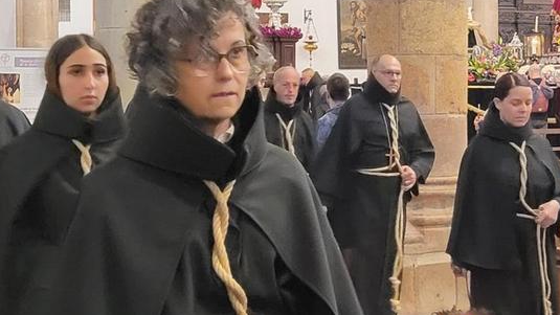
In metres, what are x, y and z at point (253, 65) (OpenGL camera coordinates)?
(-0.05, 0.19, -2.50)

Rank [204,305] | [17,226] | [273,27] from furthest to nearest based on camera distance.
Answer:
[273,27] > [17,226] > [204,305]

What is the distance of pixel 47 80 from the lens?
4382mm

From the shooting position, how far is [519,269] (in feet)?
19.2

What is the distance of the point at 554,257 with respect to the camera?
597 cm

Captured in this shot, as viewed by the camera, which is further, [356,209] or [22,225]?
[356,209]

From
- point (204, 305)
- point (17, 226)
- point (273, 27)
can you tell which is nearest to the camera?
point (204, 305)

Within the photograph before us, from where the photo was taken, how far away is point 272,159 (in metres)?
2.50

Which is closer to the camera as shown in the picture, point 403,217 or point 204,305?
point 204,305

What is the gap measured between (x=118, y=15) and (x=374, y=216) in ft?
14.4

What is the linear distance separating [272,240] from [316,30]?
22526 millimetres

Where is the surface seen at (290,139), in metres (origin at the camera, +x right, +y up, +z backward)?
(0.08, 0.13, -8.76)

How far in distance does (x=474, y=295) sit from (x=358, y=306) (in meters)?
3.61

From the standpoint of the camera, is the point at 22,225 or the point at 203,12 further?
the point at 22,225

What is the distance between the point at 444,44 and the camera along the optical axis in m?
9.36

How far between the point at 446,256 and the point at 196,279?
7.06 m

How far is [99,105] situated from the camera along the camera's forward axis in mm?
4311

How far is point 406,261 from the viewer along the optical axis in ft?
29.8

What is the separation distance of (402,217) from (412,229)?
1399mm

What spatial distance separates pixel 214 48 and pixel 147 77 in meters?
0.16

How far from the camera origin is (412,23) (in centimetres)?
932

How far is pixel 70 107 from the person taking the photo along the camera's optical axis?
13.9 ft

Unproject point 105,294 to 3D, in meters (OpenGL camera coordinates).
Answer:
(-0.32, -0.25, -2.27)
